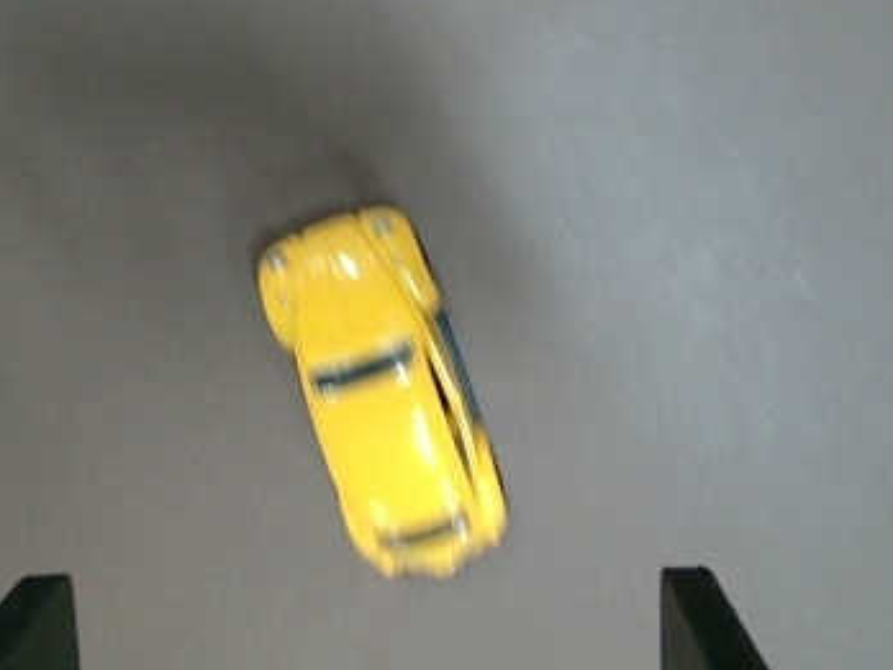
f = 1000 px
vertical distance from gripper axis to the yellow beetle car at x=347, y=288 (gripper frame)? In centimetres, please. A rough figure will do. Up 3 centimetres
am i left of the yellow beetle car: Nope
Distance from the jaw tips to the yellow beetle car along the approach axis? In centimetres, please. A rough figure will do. 9 centimetres
